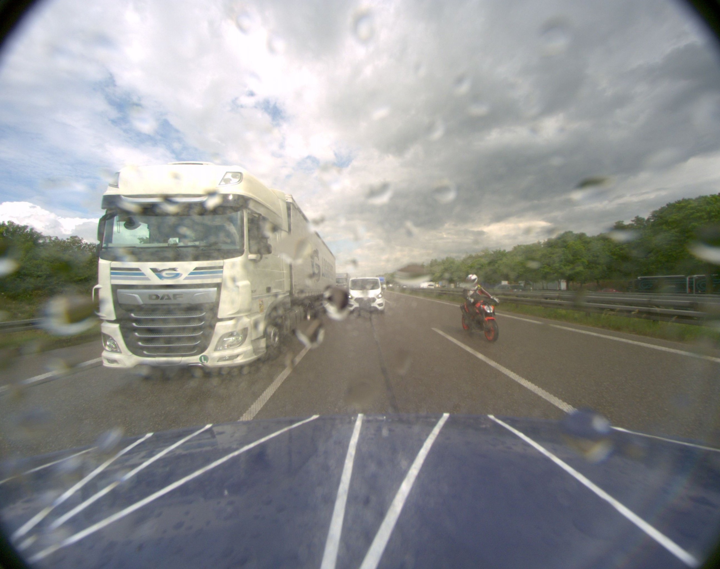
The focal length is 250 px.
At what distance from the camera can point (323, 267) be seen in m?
13.1

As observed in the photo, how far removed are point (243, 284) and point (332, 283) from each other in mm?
12677

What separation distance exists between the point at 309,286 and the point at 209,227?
5.30 metres

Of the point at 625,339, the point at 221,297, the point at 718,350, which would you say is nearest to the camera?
the point at 221,297

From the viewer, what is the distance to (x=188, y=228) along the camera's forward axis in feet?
13.6

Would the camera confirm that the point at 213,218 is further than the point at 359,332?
No

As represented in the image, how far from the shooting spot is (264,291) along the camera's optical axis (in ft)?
16.2

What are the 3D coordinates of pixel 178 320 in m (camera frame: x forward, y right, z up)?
(3.90, -2.83, -0.51)

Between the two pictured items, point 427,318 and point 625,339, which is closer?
point 625,339

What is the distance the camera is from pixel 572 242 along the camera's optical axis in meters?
45.2

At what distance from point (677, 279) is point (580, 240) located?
1762cm

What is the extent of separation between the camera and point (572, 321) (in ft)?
28.7

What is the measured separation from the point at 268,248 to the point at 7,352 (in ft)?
27.0

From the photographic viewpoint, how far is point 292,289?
273 inches

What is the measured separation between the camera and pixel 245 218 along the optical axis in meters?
4.38

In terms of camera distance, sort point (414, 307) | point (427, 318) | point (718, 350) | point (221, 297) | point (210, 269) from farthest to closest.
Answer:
point (414, 307) > point (427, 318) > point (718, 350) > point (221, 297) > point (210, 269)

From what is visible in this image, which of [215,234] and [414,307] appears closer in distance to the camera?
[215,234]

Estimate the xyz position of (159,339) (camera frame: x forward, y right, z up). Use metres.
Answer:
(4.01, -3.21, -0.83)

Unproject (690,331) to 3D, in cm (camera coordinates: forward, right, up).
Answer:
(616, 803, -107)

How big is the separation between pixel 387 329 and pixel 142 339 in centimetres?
668

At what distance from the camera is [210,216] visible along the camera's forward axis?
411cm

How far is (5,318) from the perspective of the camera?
11.3m

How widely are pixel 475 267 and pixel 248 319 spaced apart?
83880 millimetres
